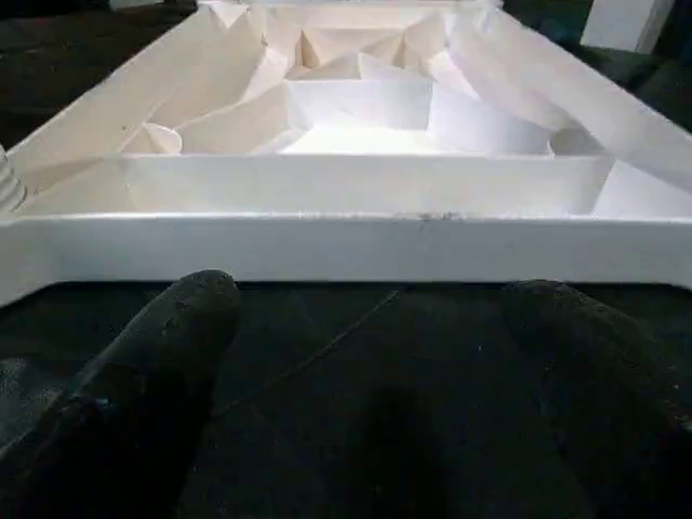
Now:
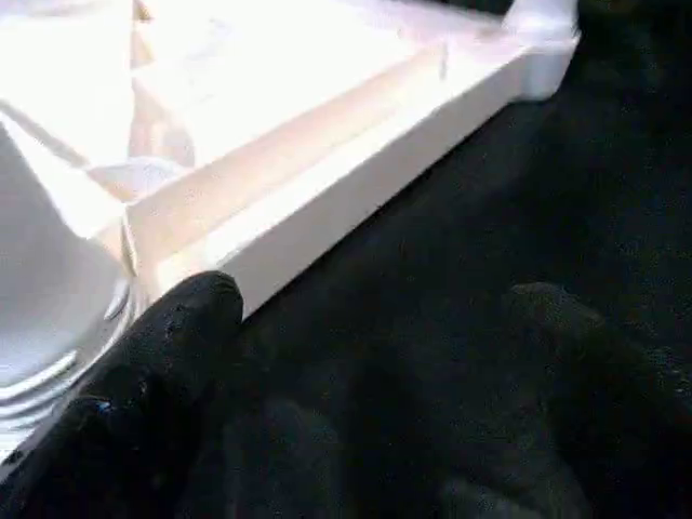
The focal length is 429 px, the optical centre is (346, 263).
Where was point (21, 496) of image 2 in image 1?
on the gripper
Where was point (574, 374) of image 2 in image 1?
on the gripper
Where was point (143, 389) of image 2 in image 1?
on the gripper
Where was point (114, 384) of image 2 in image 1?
on the gripper
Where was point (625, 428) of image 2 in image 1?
on the gripper
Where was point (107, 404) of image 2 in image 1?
on the gripper
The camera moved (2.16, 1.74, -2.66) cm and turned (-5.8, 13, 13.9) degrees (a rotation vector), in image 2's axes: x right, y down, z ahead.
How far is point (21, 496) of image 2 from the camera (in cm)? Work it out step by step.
Same point in image 1: it moves with the camera, so can't triangulate
Estimated depth ≈ 5.0 cm
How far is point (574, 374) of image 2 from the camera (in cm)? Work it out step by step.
Same point in image 1: it moves with the camera, so can't triangulate
Estimated depth ≈ 7.6 cm
